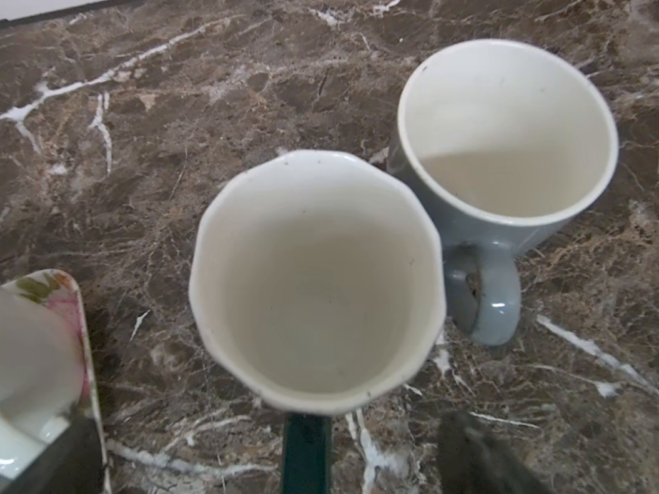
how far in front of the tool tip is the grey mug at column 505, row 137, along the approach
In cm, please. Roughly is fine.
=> About 14 centimeters
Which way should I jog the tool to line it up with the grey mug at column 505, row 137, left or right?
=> Right
